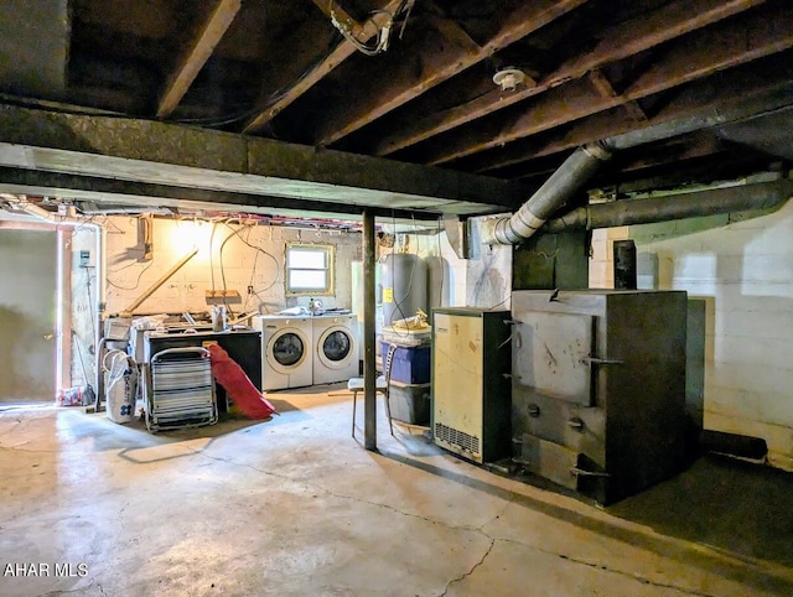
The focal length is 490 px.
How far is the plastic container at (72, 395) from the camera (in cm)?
527.3
